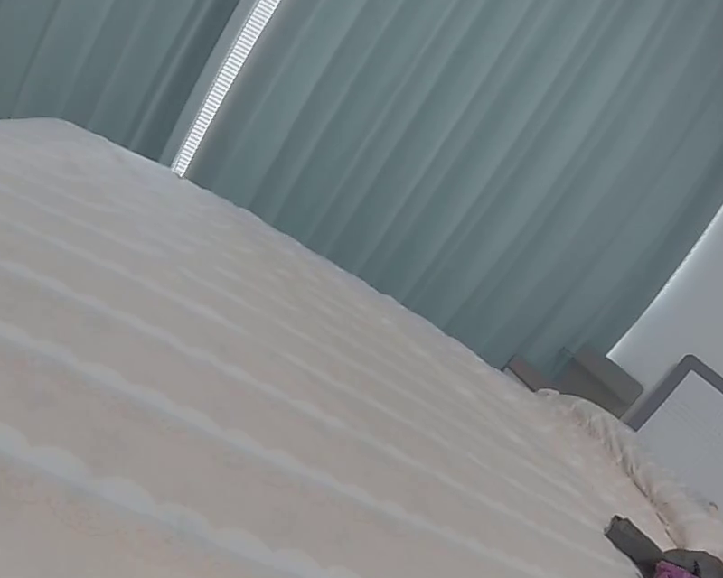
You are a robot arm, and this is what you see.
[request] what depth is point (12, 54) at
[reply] In this image, the depth of point (12, 54) is roughly 41 inches.
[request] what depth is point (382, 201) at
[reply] In this image, the depth of point (382, 201) is roughly 59 inches.
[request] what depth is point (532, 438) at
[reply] In this image, the depth of point (532, 438) is roughly 32 inches.
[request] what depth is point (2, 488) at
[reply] In this image, the depth of point (2, 488) is roughly 5 inches.
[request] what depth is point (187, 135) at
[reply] In this image, the depth of point (187, 135) is roughly 49 inches.
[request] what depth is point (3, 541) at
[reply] In this image, the depth of point (3, 541) is roughly 4 inches.
